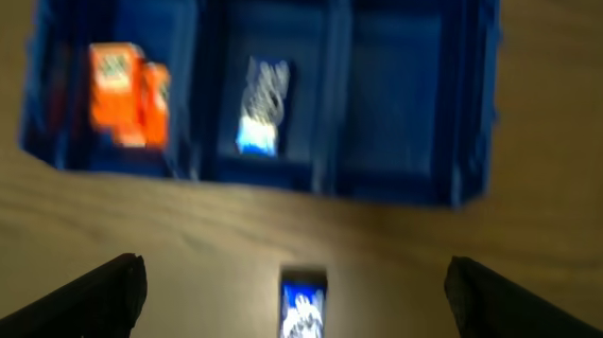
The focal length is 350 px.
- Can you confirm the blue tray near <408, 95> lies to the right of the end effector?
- yes
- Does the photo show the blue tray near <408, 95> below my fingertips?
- no
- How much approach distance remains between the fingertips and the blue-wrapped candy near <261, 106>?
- approximately 19.1 cm
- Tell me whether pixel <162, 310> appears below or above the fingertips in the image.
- below
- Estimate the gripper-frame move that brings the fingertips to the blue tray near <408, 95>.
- 8.8 cm to the right / 2.5 cm down / 21.2 cm forward
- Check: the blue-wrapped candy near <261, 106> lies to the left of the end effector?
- yes
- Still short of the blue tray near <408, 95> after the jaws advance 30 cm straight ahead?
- no
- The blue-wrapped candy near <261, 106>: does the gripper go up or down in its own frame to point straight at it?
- down
